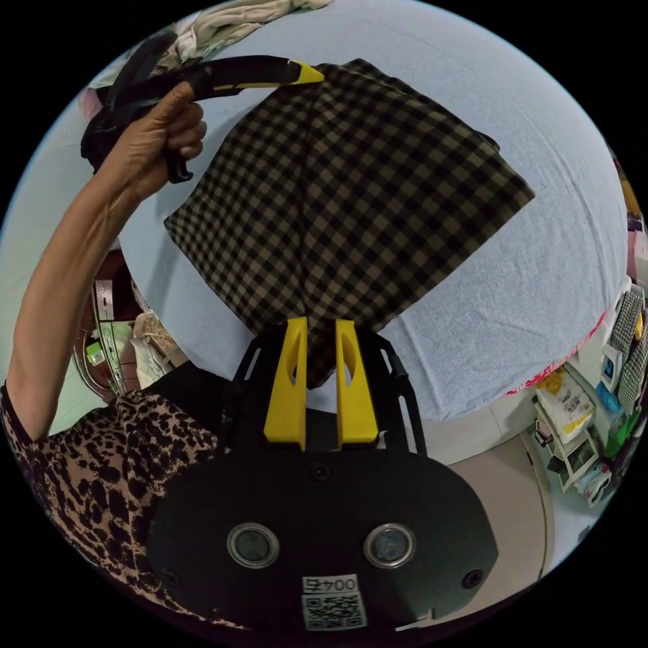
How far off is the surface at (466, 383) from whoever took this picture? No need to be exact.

185 millimetres.

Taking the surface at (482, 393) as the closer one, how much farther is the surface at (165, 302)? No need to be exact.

133 millimetres.

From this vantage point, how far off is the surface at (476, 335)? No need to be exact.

163 millimetres.

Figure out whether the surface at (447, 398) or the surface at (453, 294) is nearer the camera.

The surface at (453, 294).

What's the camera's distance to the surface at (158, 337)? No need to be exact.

910 millimetres.

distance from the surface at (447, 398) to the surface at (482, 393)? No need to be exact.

48 millimetres.

